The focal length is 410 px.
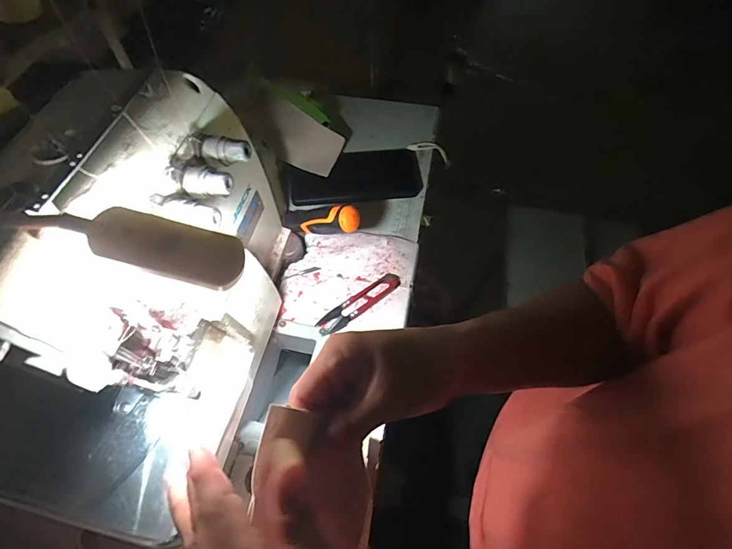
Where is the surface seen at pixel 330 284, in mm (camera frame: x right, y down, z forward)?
(-40, 12, 464)

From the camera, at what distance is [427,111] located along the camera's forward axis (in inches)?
25.44

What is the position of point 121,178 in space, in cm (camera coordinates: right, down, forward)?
(-15.7, -6.2, 26.2)

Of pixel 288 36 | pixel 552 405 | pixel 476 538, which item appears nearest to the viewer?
pixel 552 405

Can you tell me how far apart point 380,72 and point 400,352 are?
50.8cm

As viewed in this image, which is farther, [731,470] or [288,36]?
[288,36]

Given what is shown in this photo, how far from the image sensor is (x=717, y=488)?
205 mm

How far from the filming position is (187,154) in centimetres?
30.6

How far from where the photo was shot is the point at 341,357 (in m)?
0.225

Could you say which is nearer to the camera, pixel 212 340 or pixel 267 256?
pixel 212 340

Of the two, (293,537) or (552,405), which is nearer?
(293,537)

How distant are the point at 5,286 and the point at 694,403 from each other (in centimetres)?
36.5

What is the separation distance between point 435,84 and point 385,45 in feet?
0.377

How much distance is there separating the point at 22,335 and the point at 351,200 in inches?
14.97

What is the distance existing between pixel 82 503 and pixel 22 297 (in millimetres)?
149

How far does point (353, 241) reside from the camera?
1.597 feet

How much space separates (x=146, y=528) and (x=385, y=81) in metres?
0.609

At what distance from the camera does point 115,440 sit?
0.283 m

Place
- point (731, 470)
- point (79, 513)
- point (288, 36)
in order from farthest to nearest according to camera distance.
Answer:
point (288, 36), point (79, 513), point (731, 470)

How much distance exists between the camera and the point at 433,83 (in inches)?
24.37

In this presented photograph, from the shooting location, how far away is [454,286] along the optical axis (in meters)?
1.141

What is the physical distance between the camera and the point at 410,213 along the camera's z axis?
0.527 meters

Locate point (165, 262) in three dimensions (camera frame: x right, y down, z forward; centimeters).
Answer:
(-10.5, -0.6, 21.3)
